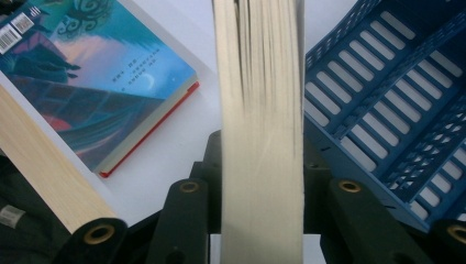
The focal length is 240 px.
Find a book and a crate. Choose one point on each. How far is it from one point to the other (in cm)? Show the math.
Book: pixel (98, 74), depth ≈ 29.5 cm
Crate: pixel (386, 89), depth ≈ 23.7 cm
Difference in the image plane ≈ 32.1 cm
Depth difference = 29.5 - 23.7 = 5.8 cm
Distance = √(difference in the image plane² + depth difference²) = √(32.1² + 5.8²) = 32.6 cm
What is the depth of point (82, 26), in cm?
30.9
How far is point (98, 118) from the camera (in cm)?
28.4
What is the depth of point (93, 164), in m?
0.273
